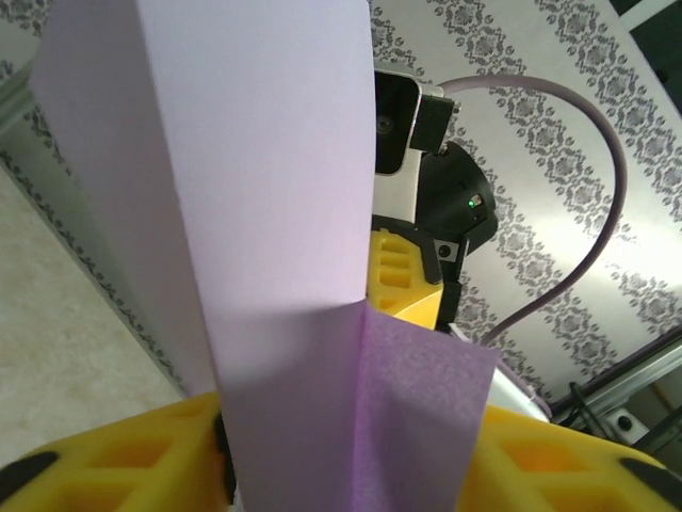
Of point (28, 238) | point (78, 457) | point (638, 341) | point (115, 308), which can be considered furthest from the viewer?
point (638, 341)

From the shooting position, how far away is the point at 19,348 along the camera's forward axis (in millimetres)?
494

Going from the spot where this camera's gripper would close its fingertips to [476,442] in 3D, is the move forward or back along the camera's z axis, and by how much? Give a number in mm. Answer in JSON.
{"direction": "back", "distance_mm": 26}

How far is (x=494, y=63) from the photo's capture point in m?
0.64

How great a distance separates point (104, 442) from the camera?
0.225ft

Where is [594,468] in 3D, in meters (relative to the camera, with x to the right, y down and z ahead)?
(0.039, 0.031, 0.061)

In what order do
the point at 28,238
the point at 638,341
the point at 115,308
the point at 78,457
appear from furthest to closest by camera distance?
the point at 638,341 > the point at 115,308 > the point at 28,238 > the point at 78,457

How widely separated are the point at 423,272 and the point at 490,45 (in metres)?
0.62

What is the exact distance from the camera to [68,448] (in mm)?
65

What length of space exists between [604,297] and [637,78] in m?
0.36

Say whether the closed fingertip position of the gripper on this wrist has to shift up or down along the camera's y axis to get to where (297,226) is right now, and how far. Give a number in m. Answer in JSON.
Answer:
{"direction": "up", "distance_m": 0.040}

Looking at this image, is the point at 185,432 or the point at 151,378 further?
the point at 151,378

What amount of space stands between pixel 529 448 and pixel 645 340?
857 mm

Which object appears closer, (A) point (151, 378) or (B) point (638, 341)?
(A) point (151, 378)

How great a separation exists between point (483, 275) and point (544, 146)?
0.23 m

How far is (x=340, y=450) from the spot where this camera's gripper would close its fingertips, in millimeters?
15

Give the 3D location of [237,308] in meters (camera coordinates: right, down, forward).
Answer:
(-0.016, 0.008, 0.068)

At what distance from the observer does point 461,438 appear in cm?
6.7

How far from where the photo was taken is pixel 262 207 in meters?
0.07

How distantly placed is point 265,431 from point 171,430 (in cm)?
1.6

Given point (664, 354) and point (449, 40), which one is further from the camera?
point (664, 354)

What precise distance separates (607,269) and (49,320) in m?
0.87

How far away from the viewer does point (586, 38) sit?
63.8cm

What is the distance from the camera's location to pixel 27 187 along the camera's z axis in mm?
733

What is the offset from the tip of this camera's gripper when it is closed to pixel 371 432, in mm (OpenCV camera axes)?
(6, -2, -16)

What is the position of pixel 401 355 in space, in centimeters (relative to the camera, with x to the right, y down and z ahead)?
(1.2, 1.6, 7.2)

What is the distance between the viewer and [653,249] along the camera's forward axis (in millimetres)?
707
